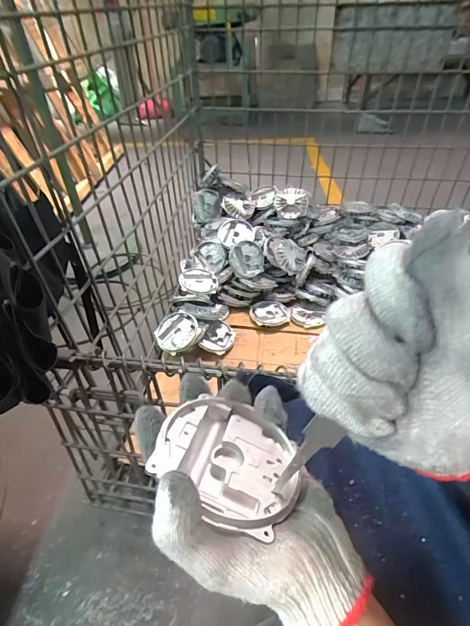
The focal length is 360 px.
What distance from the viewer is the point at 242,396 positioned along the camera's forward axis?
0.32 m

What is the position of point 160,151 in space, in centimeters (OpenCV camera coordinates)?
(-19.6, -42.5, 95.2)

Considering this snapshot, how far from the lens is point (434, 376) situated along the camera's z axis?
0.596 ft

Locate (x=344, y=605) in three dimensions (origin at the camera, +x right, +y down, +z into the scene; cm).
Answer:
(6.6, 17.7, 21.9)

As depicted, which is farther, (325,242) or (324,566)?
(325,242)

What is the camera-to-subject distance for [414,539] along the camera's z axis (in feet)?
1.01

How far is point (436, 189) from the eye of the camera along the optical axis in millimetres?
1185

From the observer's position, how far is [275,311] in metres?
1.03

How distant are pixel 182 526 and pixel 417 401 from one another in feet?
0.49

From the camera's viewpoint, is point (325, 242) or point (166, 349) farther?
point (325, 242)

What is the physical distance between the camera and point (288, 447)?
301 millimetres

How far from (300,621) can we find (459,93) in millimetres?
1302

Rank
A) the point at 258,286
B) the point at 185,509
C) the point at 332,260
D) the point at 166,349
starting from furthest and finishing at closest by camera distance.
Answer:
1. the point at 332,260
2. the point at 258,286
3. the point at 166,349
4. the point at 185,509

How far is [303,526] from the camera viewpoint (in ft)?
0.78

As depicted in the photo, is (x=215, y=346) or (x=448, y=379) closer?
(x=448, y=379)

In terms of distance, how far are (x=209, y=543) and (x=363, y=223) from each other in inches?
46.01

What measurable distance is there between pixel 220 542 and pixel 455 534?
0.20 metres

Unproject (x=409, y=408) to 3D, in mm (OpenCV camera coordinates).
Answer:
(94, 52, 194)

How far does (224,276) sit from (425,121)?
774mm

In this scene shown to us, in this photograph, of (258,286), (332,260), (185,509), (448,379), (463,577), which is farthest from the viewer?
(332,260)

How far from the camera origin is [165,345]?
2.993 ft

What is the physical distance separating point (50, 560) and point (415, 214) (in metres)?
1.32

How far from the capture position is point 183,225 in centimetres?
117.2
